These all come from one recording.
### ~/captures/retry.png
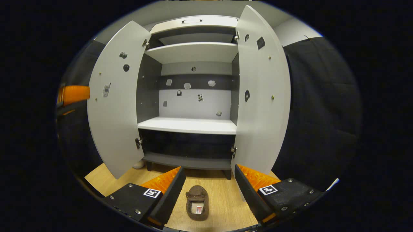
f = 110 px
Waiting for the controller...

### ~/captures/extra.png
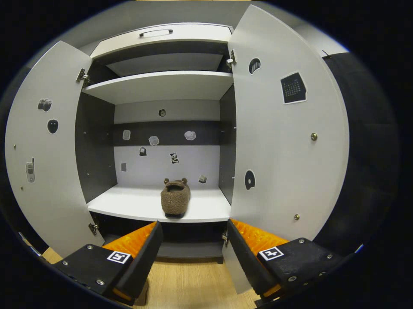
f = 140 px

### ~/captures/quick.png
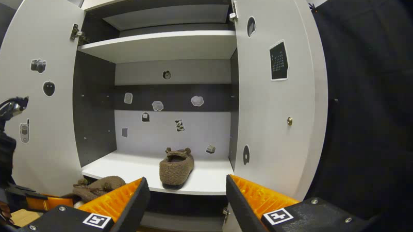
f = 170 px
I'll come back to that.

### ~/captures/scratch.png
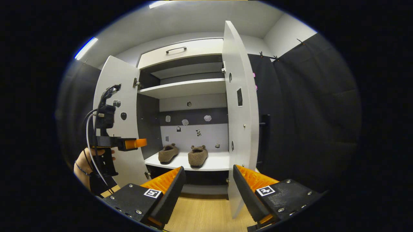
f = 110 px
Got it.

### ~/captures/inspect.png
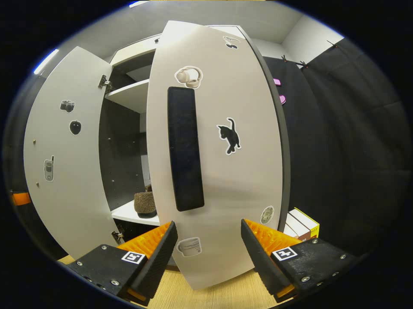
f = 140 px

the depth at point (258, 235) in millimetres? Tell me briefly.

Close to 102 millimetres.

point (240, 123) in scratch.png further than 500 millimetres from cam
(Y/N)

N.

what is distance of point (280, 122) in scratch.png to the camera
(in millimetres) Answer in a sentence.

It's roughly 845 millimetres from the lens.

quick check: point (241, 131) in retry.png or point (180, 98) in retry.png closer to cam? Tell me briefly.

Point (241, 131) in retry.png, by the look of it.

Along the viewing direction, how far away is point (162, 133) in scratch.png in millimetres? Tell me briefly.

About 771 millimetres from the camera.

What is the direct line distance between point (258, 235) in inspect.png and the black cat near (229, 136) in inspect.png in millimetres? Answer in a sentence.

I get 170 millimetres.

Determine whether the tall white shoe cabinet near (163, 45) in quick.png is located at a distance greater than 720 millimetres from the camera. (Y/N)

N.

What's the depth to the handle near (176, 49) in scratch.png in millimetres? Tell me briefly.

Approximately 479 millimetres.

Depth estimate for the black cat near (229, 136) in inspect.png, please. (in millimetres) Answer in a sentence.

It's 222 millimetres away.

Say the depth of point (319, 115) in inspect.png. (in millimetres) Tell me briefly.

About 711 millimetres from the camera.

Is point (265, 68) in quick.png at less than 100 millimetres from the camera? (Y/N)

N.

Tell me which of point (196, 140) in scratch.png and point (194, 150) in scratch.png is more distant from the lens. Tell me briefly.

Probably point (196, 140) in scratch.png.

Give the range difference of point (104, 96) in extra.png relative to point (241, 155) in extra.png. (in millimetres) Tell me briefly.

By about 92 millimetres.

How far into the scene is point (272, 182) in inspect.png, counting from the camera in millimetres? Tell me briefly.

258 millimetres, roughly.

